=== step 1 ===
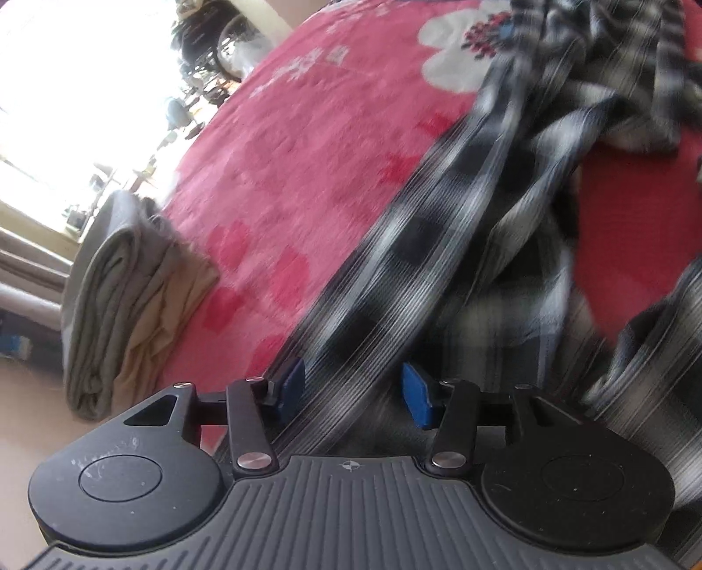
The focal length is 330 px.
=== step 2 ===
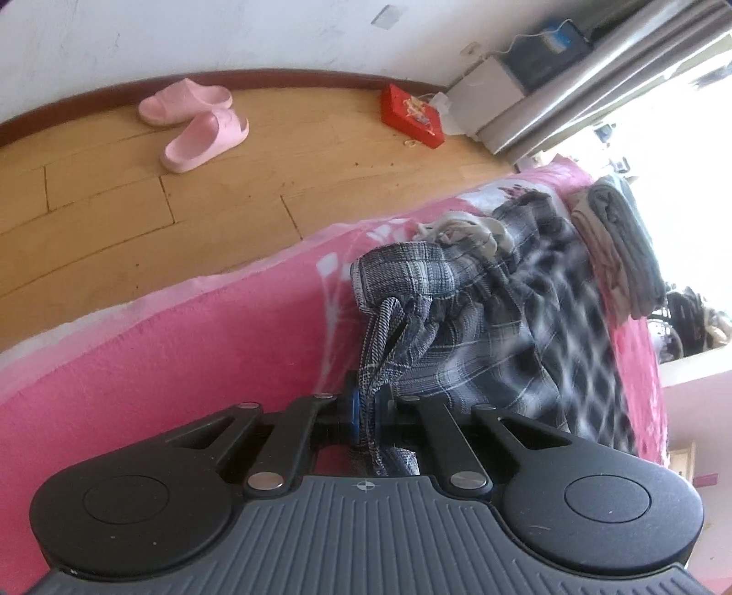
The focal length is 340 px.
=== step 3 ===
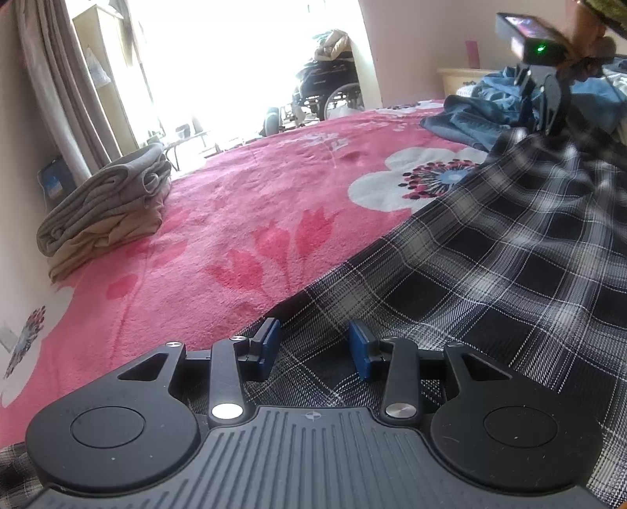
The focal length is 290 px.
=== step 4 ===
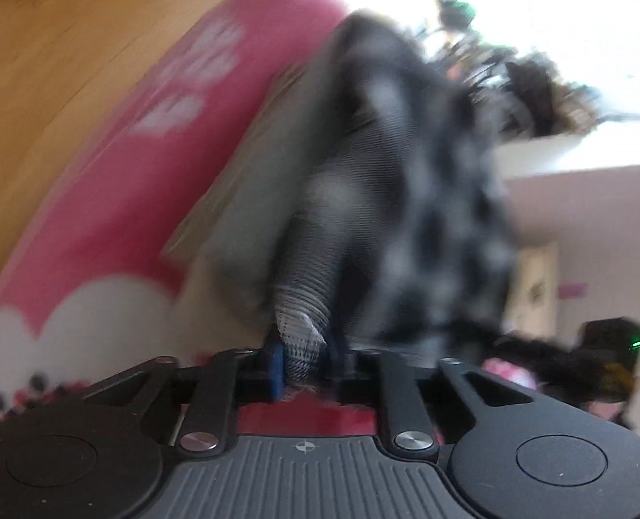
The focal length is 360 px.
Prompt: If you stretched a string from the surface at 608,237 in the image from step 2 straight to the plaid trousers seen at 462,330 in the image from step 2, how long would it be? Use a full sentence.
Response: A straight line from the surface at 608,237 in the image from step 2 to the plaid trousers seen at 462,330 in the image from step 2 would be 0.419 m long.

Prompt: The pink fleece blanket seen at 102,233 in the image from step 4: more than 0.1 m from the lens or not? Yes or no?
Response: Yes.

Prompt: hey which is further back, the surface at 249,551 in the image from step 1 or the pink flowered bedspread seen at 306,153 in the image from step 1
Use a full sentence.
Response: Of the surface at 249,551 in the image from step 1 and the pink flowered bedspread seen at 306,153 in the image from step 1, the more distant from the viewpoint is the pink flowered bedspread seen at 306,153 in the image from step 1.

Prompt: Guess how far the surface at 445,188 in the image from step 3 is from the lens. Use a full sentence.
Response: Along the camera's viewing axis, the surface at 445,188 in the image from step 3 is 0.269 m out.

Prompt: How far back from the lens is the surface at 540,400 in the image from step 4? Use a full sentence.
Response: Along the camera's viewing axis, the surface at 540,400 in the image from step 4 is 0.069 m out.

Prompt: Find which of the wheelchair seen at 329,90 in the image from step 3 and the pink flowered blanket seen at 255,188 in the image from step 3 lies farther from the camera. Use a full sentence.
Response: Between the wheelchair seen at 329,90 in the image from step 3 and the pink flowered blanket seen at 255,188 in the image from step 3, the one lying at greater depth is the wheelchair.

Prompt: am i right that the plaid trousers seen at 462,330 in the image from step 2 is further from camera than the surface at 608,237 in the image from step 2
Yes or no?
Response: No.

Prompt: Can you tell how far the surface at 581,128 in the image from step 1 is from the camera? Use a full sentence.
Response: By my estimate, the surface at 581,128 in the image from step 1 is 0.130 m from the camera.

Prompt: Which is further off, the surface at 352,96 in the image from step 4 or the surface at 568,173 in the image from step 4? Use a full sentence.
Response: Checking the surface at 352,96 in the image from step 4 against the surface at 568,173 in the image from step 4, the farther from the camera turns out to be the surface at 568,173 in the image from step 4.

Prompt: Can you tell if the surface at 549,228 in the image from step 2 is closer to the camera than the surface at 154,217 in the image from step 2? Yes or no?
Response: Yes.

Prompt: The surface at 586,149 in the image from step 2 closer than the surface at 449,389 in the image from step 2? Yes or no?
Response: No.

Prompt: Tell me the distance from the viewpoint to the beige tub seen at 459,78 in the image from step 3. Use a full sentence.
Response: The distance from the camera to the beige tub seen at 459,78 in the image from step 3 is 1.206 m.

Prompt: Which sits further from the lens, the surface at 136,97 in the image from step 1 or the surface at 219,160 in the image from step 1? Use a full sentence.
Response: Of the surface at 219,160 in the image from step 1 and the surface at 136,97 in the image from step 1, the more distant from the viewpoint is the surface at 136,97 in the image from step 1.

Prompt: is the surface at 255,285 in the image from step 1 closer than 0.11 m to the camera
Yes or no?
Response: No.

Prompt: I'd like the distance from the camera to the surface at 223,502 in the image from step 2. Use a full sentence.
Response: The distance from the camera to the surface at 223,502 in the image from step 2 is 0.051 m.

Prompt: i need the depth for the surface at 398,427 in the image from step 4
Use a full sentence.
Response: The surface at 398,427 in the image from step 4 sits 0.065 m from the camera.

